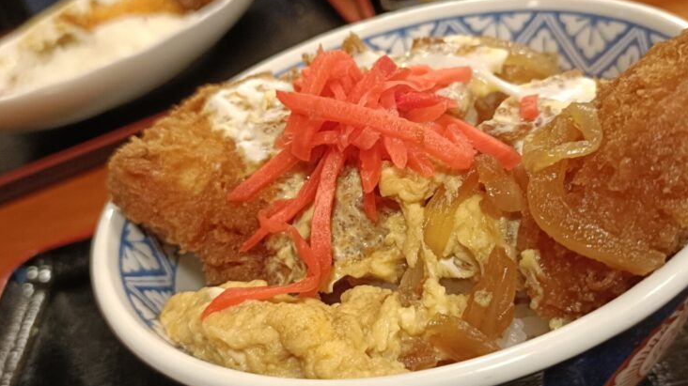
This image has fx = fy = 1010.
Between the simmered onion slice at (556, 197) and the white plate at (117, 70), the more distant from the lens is the white plate.
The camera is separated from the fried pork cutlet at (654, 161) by 0.251 metres.
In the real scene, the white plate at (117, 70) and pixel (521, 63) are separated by 0.223 metres, point to point.
